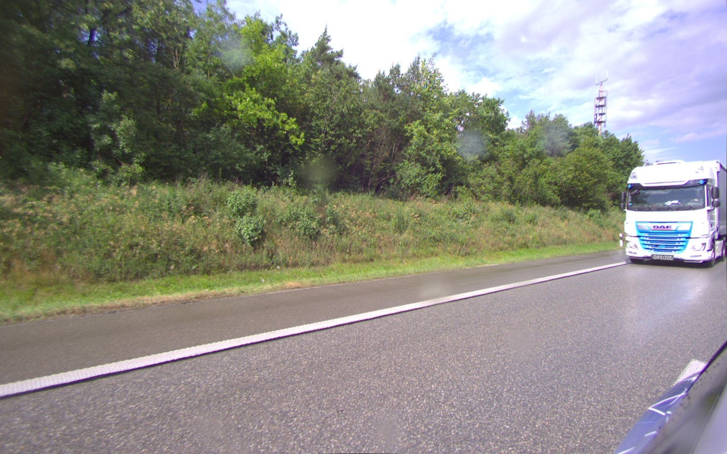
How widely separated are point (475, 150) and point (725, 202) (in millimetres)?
19169

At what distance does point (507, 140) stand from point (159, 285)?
43876 mm

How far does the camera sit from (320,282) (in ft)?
31.1

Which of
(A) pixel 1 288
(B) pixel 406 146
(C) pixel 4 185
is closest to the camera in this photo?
(A) pixel 1 288

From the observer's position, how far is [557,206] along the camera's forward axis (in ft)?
121

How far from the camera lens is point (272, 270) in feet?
37.7

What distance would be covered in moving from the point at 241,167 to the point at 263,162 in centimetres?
178

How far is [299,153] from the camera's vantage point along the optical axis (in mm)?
18902

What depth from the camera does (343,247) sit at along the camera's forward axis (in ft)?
46.4

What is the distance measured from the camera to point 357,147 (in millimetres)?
22108

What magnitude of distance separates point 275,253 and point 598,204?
136ft

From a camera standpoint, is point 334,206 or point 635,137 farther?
point 635,137

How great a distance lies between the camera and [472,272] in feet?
38.0

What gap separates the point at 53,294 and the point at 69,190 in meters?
3.60

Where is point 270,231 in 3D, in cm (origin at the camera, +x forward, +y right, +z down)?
(1306, -306, 29)

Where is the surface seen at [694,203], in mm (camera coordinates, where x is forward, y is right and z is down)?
(13410, 11974, -661)

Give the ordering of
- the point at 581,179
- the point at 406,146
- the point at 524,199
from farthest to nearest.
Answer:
1. the point at 581,179
2. the point at 524,199
3. the point at 406,146

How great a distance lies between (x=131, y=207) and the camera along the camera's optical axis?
1093 centimetres

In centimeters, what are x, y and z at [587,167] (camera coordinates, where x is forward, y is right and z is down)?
(3822, 2329, -546)

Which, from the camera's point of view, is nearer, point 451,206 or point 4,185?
point 4,185

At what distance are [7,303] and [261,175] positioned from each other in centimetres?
1246

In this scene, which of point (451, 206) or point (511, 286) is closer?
point (511, 286)

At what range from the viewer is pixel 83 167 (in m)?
12.3
